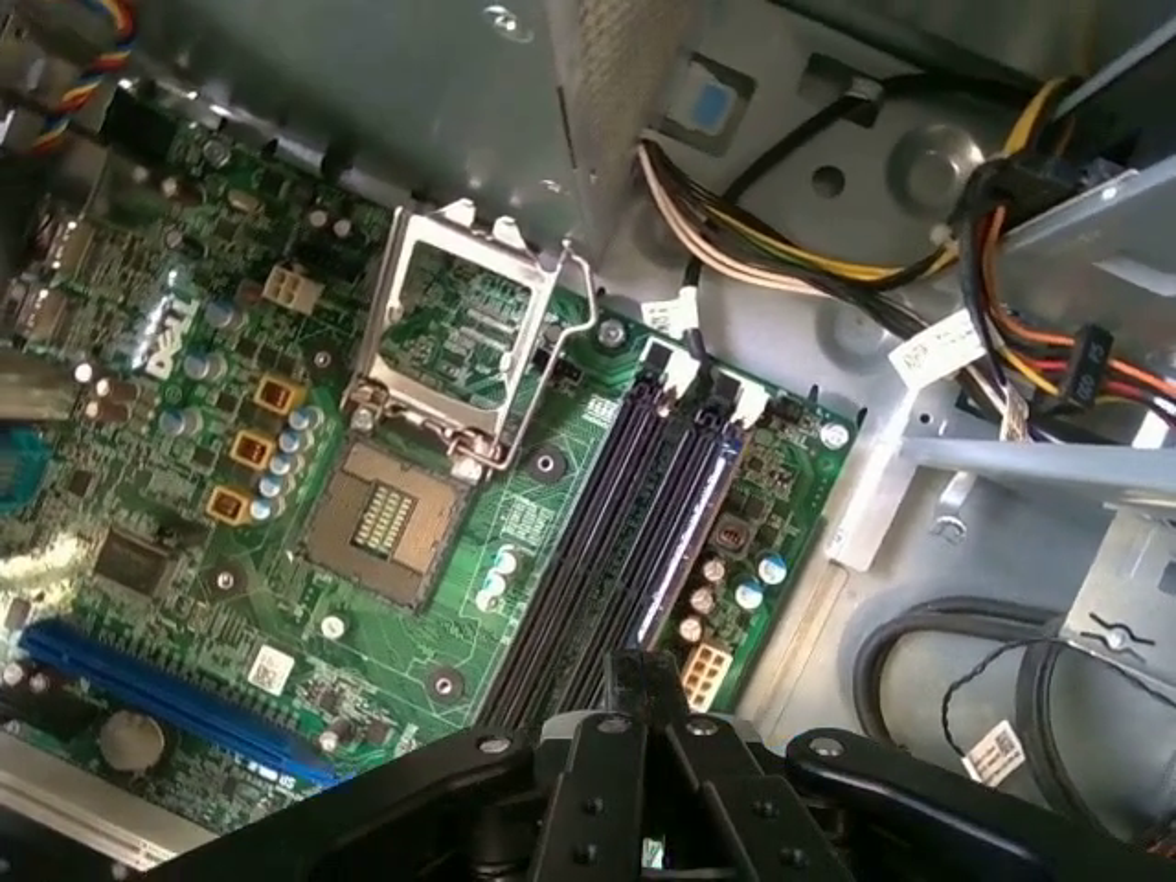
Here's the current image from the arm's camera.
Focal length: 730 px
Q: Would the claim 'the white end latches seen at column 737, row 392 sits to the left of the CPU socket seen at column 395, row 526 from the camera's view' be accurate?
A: no
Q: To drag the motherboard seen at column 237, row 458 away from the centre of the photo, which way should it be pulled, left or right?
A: left
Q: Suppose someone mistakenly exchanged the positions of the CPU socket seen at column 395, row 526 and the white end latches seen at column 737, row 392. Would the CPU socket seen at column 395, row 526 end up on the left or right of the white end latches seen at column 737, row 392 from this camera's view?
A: right
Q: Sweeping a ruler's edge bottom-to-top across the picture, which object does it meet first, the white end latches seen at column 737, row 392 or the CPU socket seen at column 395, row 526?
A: the CPU socket
